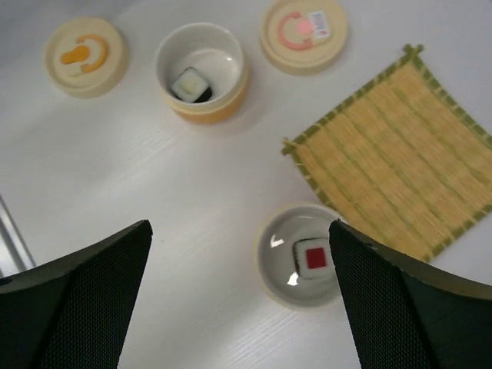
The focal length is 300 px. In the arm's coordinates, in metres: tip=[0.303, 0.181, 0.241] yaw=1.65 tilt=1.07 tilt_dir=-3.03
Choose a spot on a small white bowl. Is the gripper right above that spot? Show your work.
Small white bowl: at (204, 46)
Where the gripper would land: (249, 239)
Error right in the picture ≈ -0.062 m
Error up in the picture ≈ 0.254 m
Picture right, in the arm's axes = (cos(yaw), sin(yaw)) = (cos(1.65), sin(1.65)) = (-0.079, 0.997)
Picture up, in the arm's axes = (-sin(yaw), cos(yaw)) = (-0.997, -0.079)
Move = error right * picture right + error up * picture up = -0.062 * (-0.079, 0.997) + 0.254 * (-0.997, -0.079) = (-0.248, -0.082) m
Target = tip + move = (0.303, 0.181) + (-0.248, -0.082) = (0.055, 0.099) m
Distance to move = sqrt((-0.248)^2 + (-0.082)^2) = 0.261 m
Lined up (within 0.02 m)? 0.261 >= 0.02, so no
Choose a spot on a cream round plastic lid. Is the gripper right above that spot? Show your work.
Cream round plastic lid: at (86, 53)
Where the gripper would land: (249, 239)
Error right in the picture ≈ -0.227 m
Error up in the picture ≈ 0.251 m
Picture right, in the arm's axes = (cos(yaw), sin(yaw)) = (cos(1.65), sin(1.65)) = (-0.079, 0.997)
Picture up, in the arm's axes = (-sin(yaw), cos(yaw)) = (-0.997, -0.079)
Move = error right * picture right + error up * picture up = -0.227 * (-0.079, 0.997) + 0.251 * (-0.997, -0.079) = (-0.232, -0.246) m
Target = tip + move = (0.303, 0.181) + (-0.232, -0.246) = (0.071, -0.065) m
Distance to move = sqrt((-0.232)^2 + (-0.246)^2) = 0.338 m
Lined up (within 0.02 m)? 0.338 >= 0.02, so no
